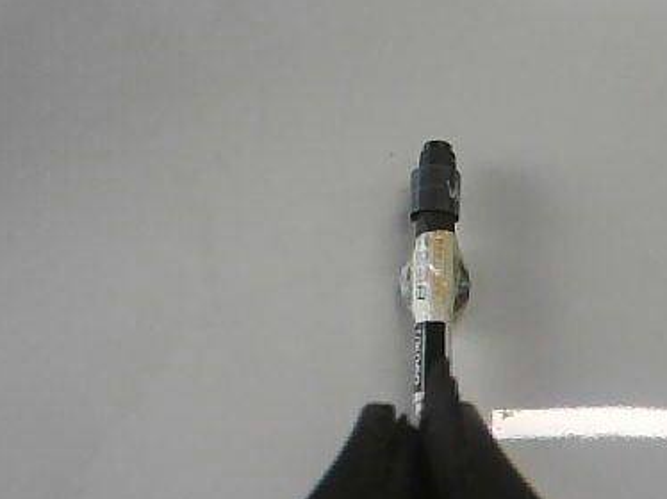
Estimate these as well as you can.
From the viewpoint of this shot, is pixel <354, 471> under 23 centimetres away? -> yes
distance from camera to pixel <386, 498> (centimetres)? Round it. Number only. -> 9
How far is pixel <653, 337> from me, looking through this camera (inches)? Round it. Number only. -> 14
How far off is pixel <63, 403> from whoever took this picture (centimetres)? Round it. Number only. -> 38
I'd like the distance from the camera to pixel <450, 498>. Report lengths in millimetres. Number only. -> 95
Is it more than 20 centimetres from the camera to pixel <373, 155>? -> yes
